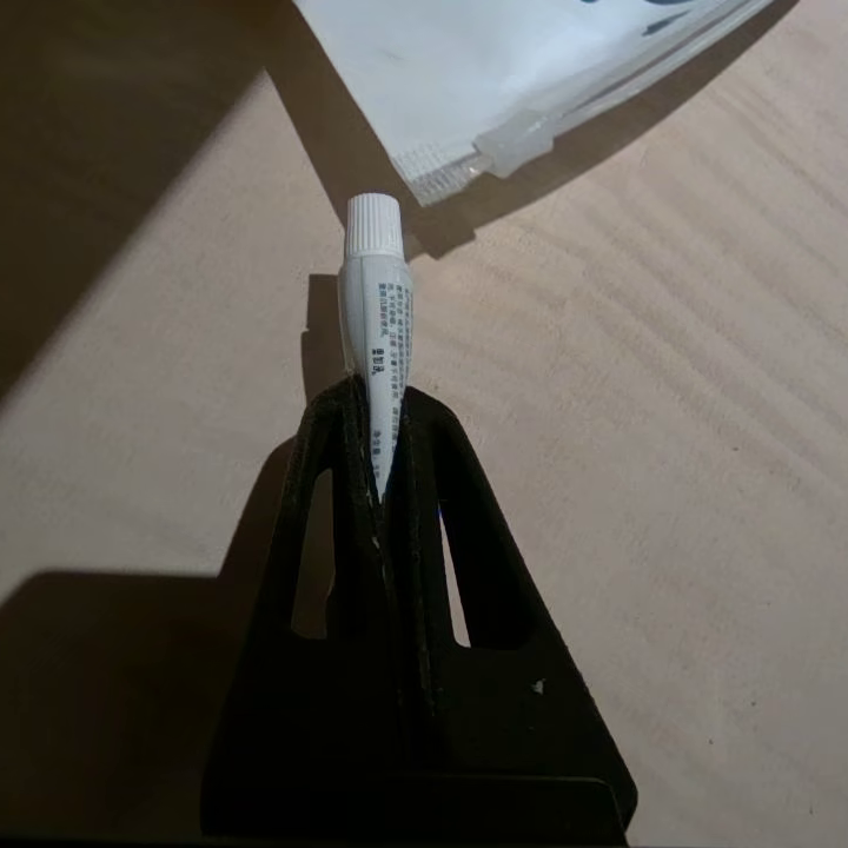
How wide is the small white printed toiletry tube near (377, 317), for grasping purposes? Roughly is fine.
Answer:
That'd be about 1 cm.
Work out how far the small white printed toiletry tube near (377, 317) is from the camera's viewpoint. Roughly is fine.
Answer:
That's 12 cm.
